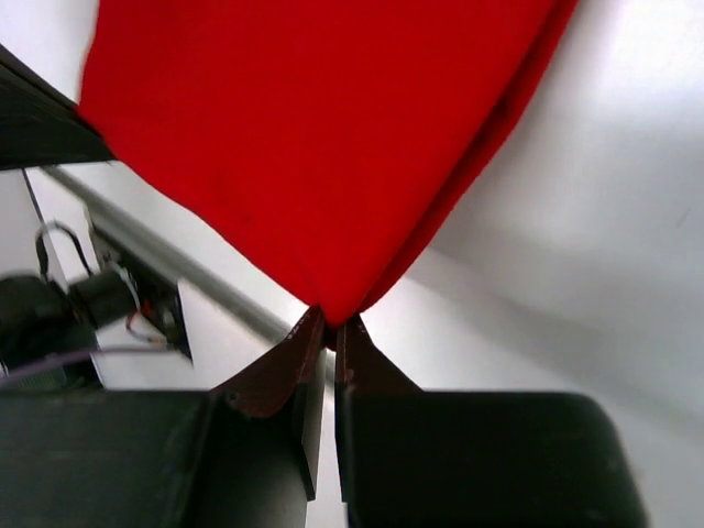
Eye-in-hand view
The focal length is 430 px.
What is the depth value of pixel column 1, row 260?
around 26.4 inches
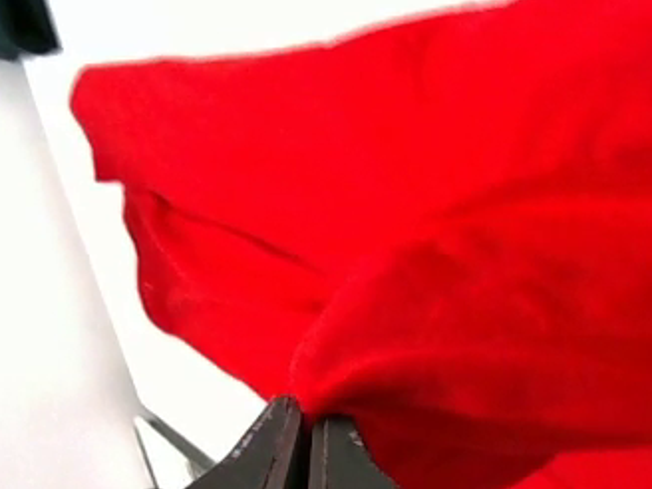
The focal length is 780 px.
What is the depth value of pixel column 22, row 239?
around 35.3 inches
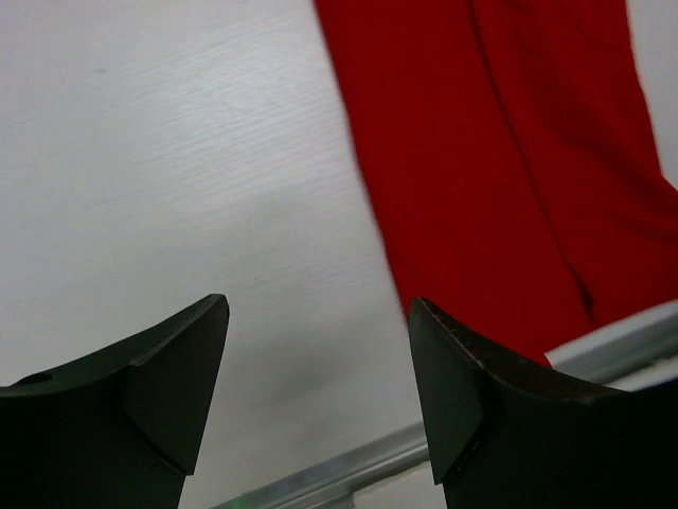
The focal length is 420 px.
What is the depth value of pixel column 235, row 182?
around 10.4 inches
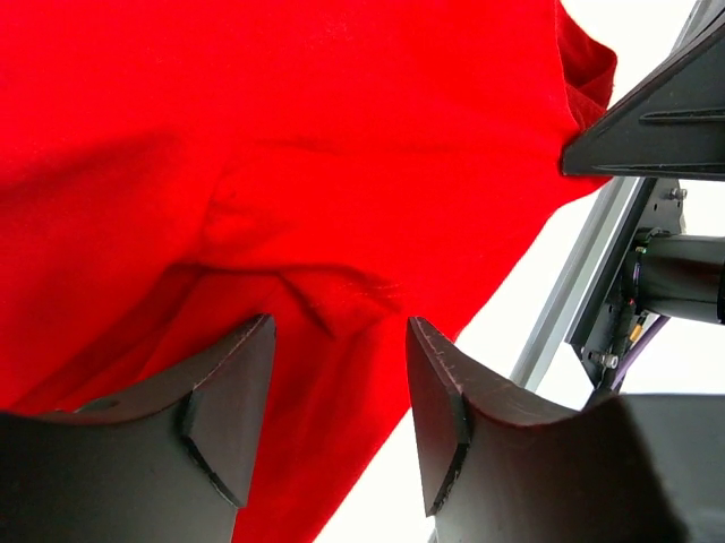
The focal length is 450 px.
What is the depth value of pixel column 203, row 82?
around 4.4 inches
